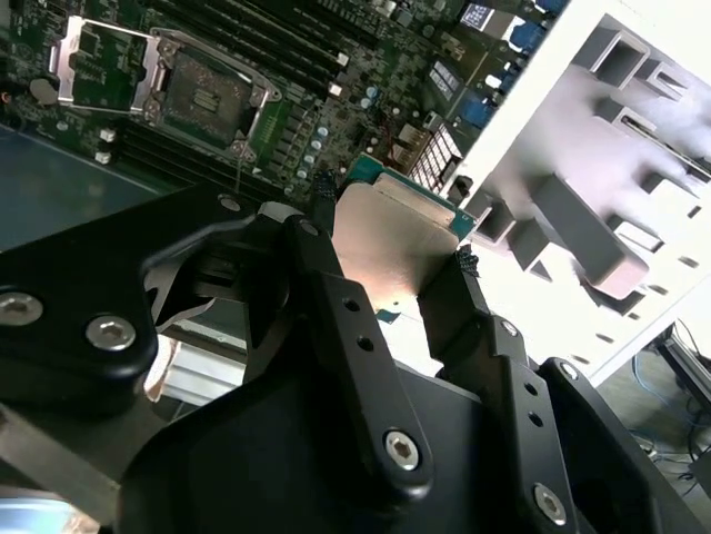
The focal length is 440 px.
The real-world distance between the surface at (17, 424) and the surface at (582, 234) is approximately 34.8 centimeters.
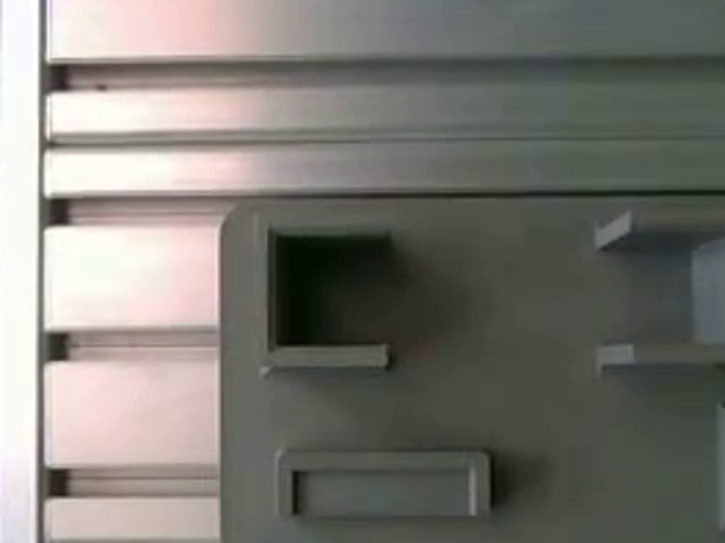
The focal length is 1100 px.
The real-world distance between the surface at (662, 412) and the surface at (307, 152) is approximately 12.7 centimeters.
